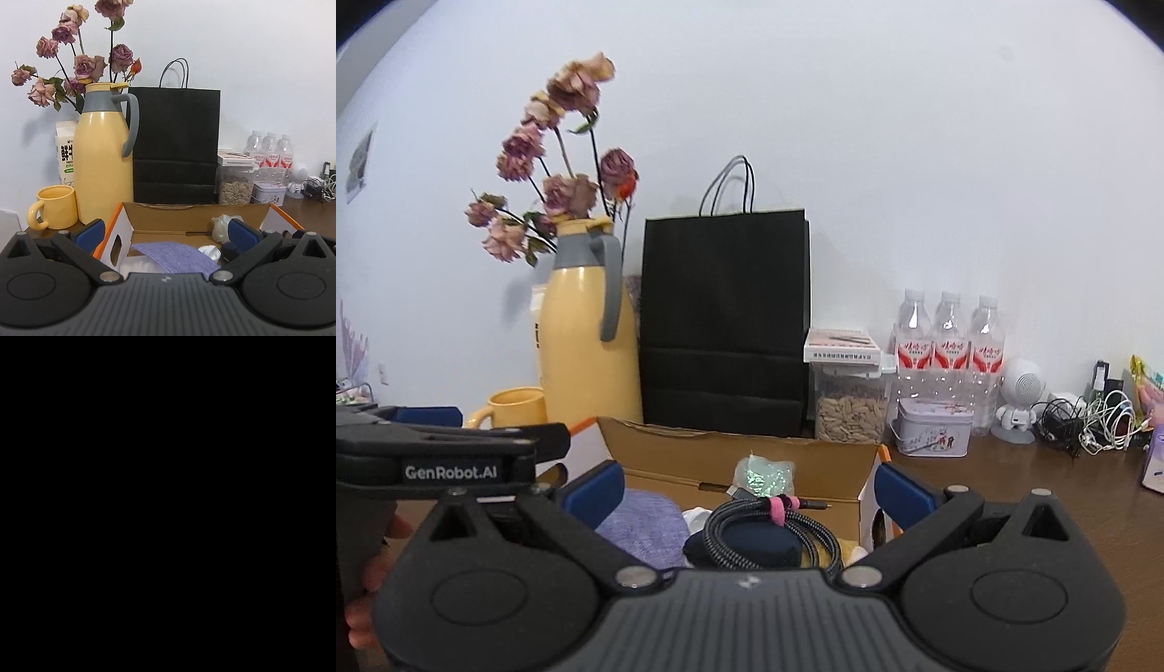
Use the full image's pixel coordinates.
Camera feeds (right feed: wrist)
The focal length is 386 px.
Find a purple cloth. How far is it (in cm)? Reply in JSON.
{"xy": [645, 526], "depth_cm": 30.3}
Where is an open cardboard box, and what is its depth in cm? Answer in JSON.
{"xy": [667, 443], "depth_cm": 42.0}
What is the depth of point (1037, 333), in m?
0.535
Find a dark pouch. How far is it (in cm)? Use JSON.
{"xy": [744, 548], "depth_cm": 20.9}
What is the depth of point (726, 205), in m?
0.614
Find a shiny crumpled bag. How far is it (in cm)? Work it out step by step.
Pixel: (764, 474)
Edges: (733, 473), (794, 478)
Span in pixels = √((794 - 733)² + (478 - 473)²) = 61 px
True span ≈ 5.7 cm
Distance from the camera = focal length · true span / span in pixels = 386 · 5.7 / 61 = 36.1 cm
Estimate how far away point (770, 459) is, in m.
0.395
